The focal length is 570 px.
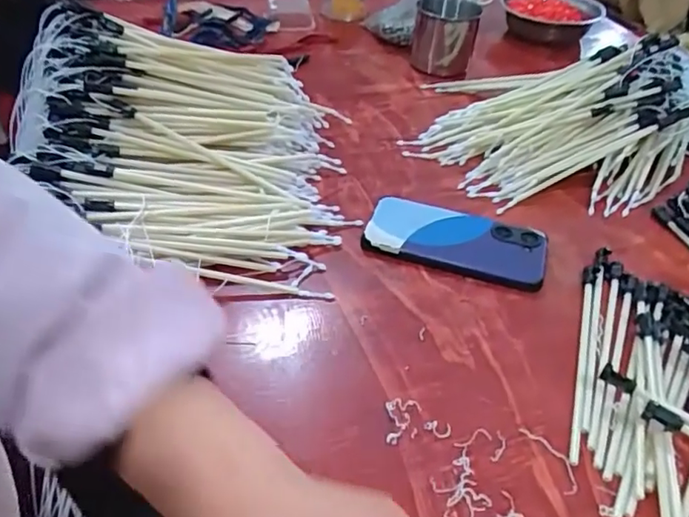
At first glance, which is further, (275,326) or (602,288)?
(602,288)

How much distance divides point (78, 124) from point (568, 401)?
1.534 ft

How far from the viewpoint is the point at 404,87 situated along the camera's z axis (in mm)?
794

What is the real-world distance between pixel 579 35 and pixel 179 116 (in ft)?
2.34

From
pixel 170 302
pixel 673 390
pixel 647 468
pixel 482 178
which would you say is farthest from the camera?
pixel 482 178

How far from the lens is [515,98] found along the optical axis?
689 mm

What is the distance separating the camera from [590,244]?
0.55 m

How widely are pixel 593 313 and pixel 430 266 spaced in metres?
0.14

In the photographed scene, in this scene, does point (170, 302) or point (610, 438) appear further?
point (610, 438)

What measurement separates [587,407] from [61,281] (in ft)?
1.15

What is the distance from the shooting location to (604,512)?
1.165 feet

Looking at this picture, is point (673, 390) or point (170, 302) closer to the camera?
point (170, 302)

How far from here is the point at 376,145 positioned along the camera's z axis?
0.67 m

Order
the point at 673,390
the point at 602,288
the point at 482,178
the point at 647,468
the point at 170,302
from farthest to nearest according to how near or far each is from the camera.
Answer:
the point at 482,178 → the point at 602,288 → the point at 673,390 → the point at 647,468 → the point at 170,302

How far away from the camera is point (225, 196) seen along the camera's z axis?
1.721ft

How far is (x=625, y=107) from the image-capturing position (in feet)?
2.10

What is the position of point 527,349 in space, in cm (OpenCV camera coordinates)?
(14.5, 7.2, 45.0)

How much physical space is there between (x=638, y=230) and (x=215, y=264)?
418 mm

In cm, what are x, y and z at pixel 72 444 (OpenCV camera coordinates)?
(-11.7, 8.0, 24.5)

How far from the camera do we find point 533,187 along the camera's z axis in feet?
2.00

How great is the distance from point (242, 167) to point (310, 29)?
47.4cm

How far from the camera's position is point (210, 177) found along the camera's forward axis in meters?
0.53

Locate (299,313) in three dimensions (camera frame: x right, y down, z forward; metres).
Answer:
(-0.036, 0.045, 0.461)
